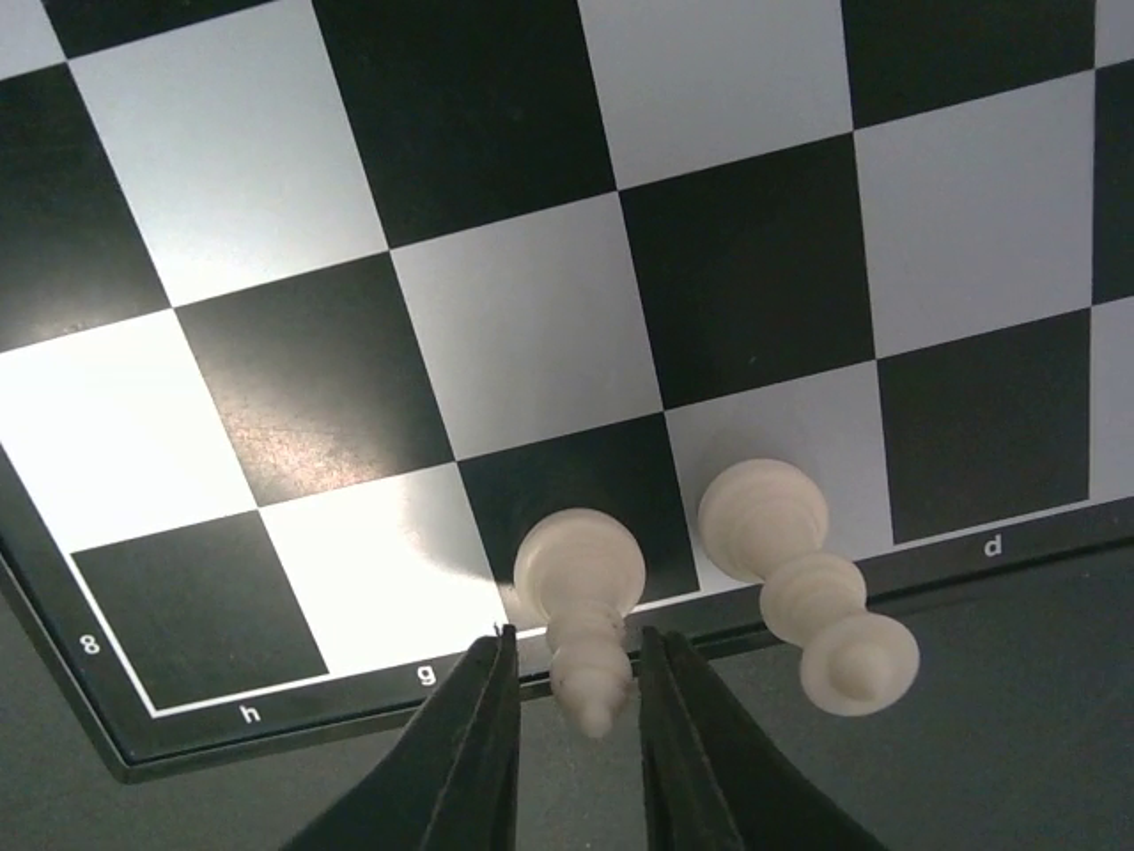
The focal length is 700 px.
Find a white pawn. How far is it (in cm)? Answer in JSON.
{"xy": [762, 522], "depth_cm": 9.6}
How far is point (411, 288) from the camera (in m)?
0.10
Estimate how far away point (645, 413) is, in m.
0.10
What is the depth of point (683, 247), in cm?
9.4
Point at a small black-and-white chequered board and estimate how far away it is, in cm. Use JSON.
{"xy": [376, 284], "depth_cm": 9.5}
